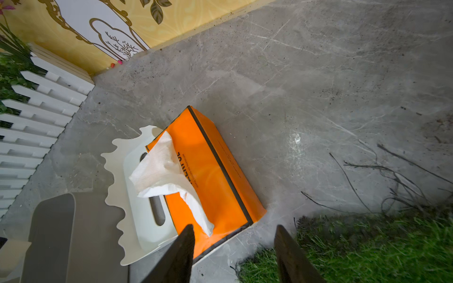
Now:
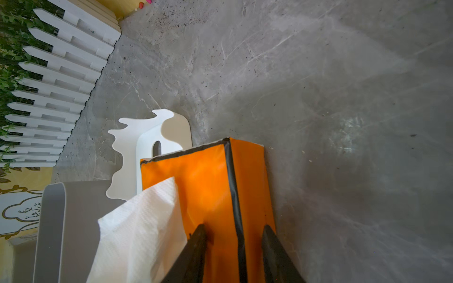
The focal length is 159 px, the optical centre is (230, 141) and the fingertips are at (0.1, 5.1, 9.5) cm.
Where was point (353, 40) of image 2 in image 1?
[243, 80]
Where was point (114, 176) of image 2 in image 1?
[109, 189]
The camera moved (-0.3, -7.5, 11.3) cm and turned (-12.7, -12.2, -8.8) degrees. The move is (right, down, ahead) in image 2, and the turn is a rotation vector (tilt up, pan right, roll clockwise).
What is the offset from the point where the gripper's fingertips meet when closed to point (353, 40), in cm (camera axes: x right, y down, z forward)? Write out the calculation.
Match in image 1: (243, 80)
Lens distortion: small
With the camera's turn undone = (243, 80) rotated by (12.7, 12.2, 8.8) degrees = (296, 37)
Disparity in x = 296 - 353 = -57 px
Pixels from centre = 296 - 230 = 66 px
Depth = (focal length · move right - pixels from centre · move ahead) / disparity = (159 · (-0.3) - 66 · 11.3) / (-57) = (-47.7 - 745.8) / (-57) = -793.5 / (-57) = 13.9 cm
Right of the camera ≈ 10.7 cm
Down from the camera ≈ -8.3 cm
Offset = (right, down, depth) - fingertips = (10.7, -8.3, 13.9) - (0.1, 5.1, 9.5) = (10.6, -13.4, 4.4) cm
Between the fingers? no
